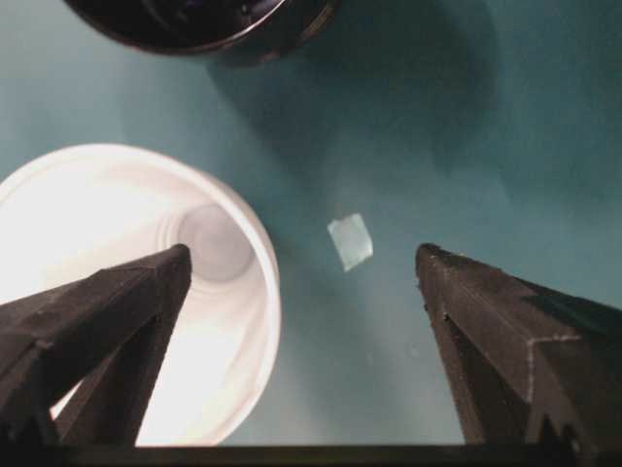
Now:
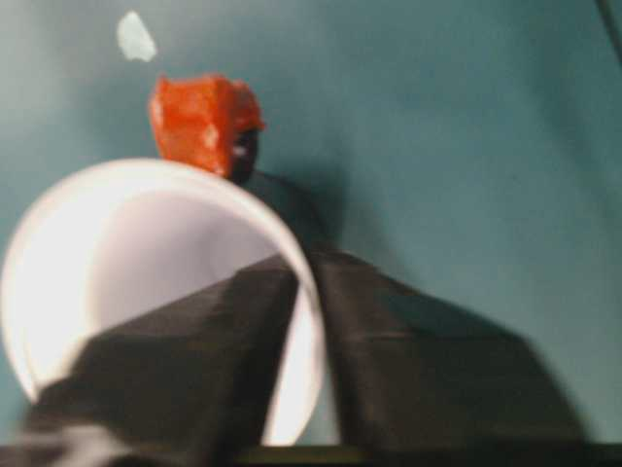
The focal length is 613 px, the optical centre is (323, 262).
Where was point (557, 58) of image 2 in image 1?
out of view
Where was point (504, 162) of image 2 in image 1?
out of view
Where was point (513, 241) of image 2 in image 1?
out of view
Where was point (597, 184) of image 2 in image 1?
out of view
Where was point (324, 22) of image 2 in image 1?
out of view
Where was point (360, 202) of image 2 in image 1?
out of view
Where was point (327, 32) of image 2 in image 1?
out of view
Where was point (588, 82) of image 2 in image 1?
out of view
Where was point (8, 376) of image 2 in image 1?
out of view
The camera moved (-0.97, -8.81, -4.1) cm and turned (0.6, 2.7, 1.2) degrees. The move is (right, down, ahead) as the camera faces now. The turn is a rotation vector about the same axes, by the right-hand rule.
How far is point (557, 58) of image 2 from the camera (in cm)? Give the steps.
Match in image 1: out of view, so can't triangulate
Depth by eye ≈ 20.8 cm
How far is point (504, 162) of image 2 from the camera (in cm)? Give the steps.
Match in image 1: out of view, so can't triangulate
Depth by eye ≈ 21.7 cm
